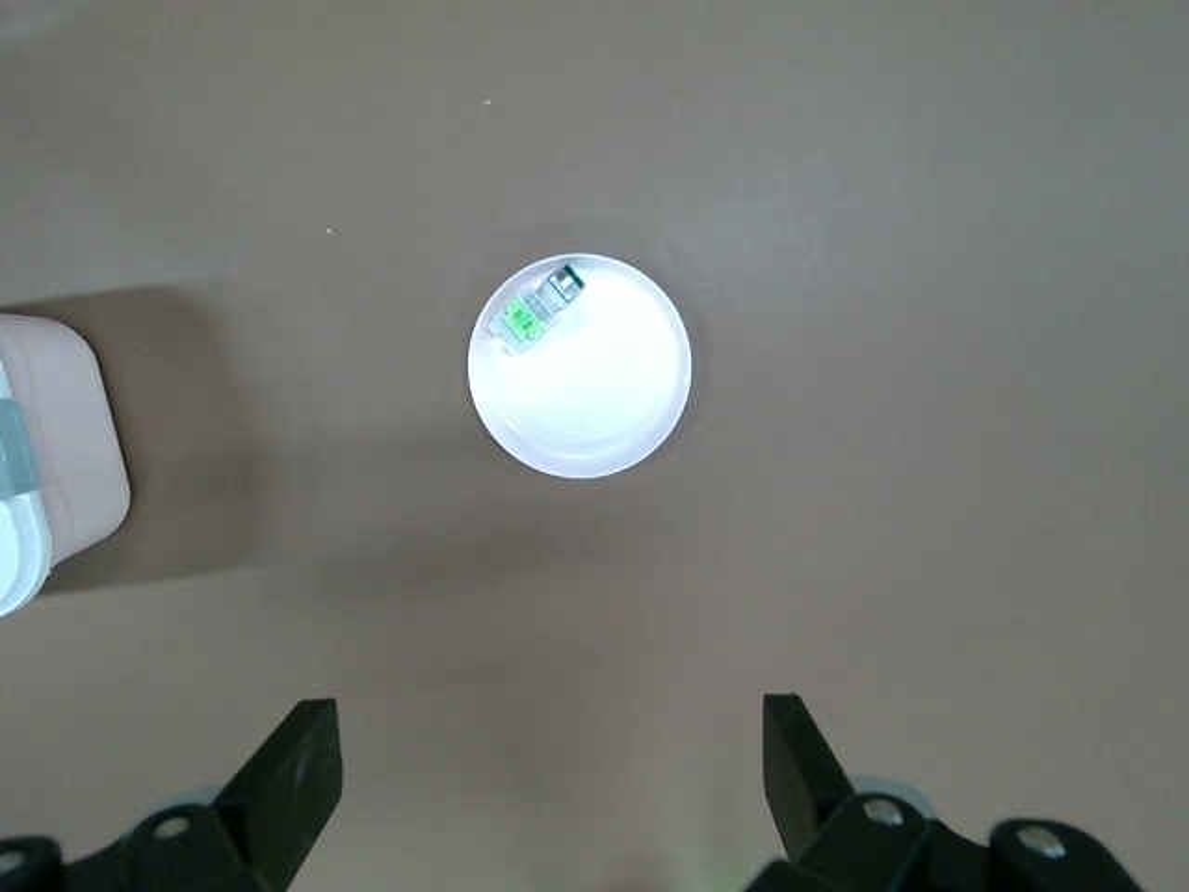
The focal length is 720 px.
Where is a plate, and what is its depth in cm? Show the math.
Position in the image: (580, 407)
Edges: (579, 255), (579, 478)
Span in pixels = 478 − 255 = 223 px
Actual span ≈ 18.5 cm
Depth = focal length × actual span / span in pixels = 720 × 18.5 / 223 = 59.7 cm
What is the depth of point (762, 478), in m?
0.624
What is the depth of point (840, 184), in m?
0.580
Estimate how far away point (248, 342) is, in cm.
61.7
